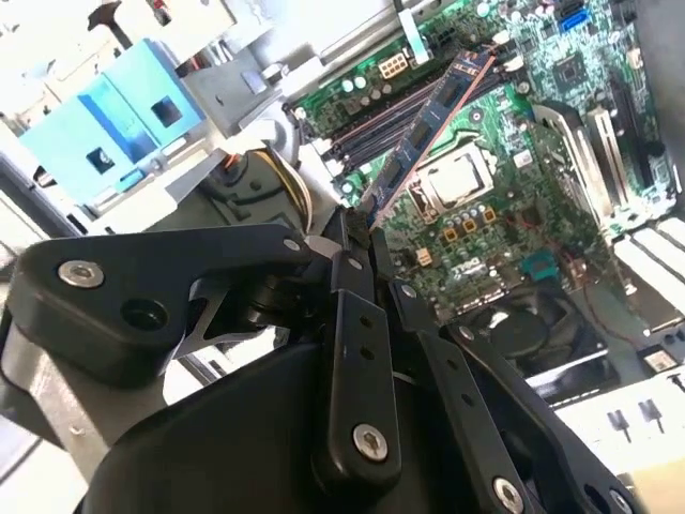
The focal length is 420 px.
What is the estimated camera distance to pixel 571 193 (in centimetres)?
31.3

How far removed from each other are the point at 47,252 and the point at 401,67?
29.0 cm

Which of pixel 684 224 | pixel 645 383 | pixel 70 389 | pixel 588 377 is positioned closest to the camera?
pixel 70 389

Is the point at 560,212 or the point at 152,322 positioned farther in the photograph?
the point at 560,212

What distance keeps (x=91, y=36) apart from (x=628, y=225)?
0.419m

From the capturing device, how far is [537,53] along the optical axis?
0.310 m

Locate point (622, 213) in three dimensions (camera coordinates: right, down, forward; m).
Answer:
(0.247, -0.038, 0.369)

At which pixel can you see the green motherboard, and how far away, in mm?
(514, 230), 380 mm

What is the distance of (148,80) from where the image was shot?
0.599 ft

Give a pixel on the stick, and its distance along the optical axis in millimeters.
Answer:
(432, 119), 148 millimeters

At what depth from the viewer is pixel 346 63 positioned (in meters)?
0.326

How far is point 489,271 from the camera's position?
401mm

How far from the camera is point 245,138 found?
23.2 centimetres

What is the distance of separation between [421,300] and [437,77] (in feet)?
0.783

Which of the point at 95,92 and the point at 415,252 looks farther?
the point at 415,252

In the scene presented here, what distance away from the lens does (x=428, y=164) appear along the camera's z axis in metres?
0.348

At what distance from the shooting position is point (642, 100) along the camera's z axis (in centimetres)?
32.3

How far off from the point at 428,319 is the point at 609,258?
27.2cm

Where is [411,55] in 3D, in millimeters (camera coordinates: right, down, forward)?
(50, -144, 301)
